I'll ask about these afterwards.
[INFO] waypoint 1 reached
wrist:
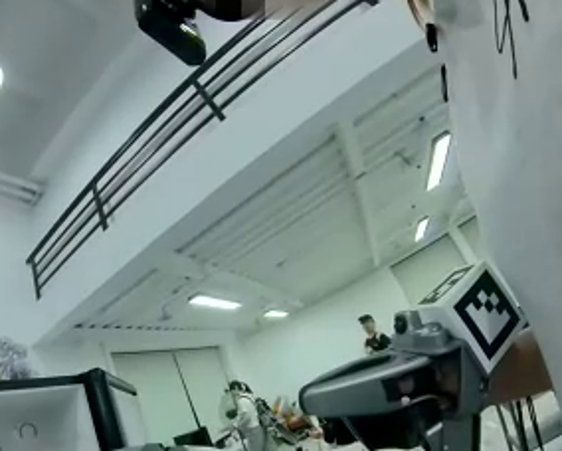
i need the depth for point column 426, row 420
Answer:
0.23 m
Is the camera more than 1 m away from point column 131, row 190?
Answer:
yes
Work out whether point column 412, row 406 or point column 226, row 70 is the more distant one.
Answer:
point column 226, row 70
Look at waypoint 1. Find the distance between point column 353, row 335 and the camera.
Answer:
6.05 m
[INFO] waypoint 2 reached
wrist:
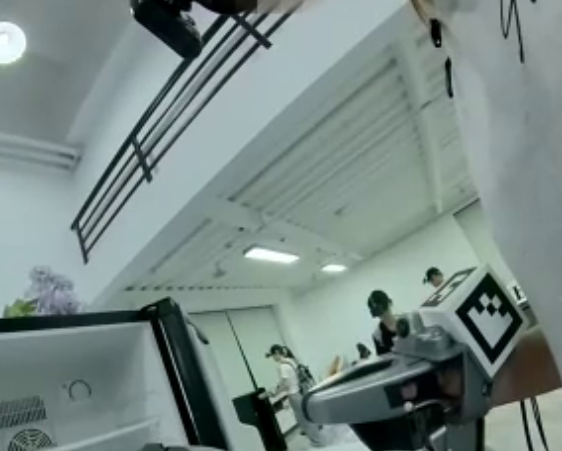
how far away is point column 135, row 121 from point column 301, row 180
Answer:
1.90 m
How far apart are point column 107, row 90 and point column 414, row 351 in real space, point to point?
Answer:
4.53 m
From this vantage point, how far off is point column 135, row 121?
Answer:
3.10 m
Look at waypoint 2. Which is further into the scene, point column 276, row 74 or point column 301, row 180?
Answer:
point column 301, row 180
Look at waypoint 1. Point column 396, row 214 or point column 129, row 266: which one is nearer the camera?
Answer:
point column 129, row 266
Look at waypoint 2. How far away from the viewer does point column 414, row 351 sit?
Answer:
0.25 m
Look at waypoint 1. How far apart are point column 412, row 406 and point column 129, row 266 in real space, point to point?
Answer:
2.64 m
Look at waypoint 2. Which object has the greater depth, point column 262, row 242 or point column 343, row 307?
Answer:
point column 343, row 307
